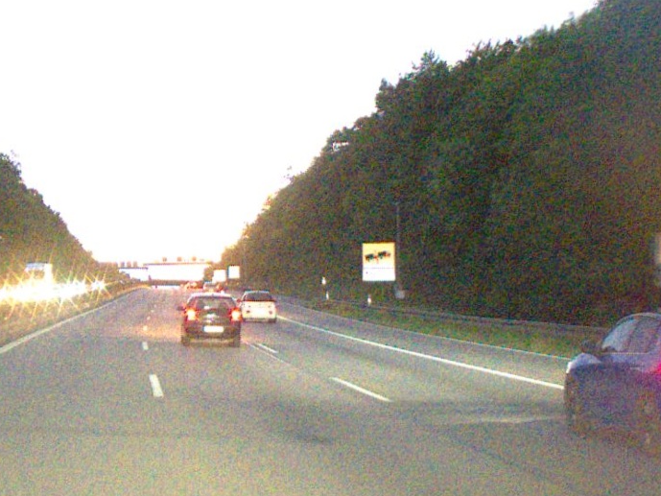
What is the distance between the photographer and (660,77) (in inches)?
2831

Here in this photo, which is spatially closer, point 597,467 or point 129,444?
point 597,467

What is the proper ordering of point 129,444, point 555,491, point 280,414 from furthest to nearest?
point 280,414, point 129,444, point 555,491

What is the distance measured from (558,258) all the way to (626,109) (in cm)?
726

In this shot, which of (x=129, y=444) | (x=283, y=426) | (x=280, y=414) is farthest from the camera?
(x=280, y=414)

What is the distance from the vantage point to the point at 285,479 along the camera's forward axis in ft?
42.7

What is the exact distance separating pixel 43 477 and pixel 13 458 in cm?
145

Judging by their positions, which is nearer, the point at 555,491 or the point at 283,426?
the point at 555,491

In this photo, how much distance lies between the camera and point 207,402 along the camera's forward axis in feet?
71.4

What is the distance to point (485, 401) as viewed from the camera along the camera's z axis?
23.3 metres

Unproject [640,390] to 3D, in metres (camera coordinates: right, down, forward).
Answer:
(3.23, 1.43, 16.67)

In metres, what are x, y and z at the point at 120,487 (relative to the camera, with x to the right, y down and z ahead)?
(-1.65, 1.80, 12.03)

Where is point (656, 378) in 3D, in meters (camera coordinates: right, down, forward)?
(3.30, 1.27, 16.21)

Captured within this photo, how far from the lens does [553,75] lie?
80300 mm

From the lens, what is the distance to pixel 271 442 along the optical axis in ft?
53.3

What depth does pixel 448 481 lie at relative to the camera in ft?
43.2

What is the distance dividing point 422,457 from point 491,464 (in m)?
0.80

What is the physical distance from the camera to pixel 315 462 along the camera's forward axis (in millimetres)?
14370

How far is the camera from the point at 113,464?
13717mm

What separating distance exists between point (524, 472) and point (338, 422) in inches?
193

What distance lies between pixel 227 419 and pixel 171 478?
615cm

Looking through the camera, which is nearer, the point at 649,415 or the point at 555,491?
the point at 555,491

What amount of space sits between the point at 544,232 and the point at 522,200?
137 inches
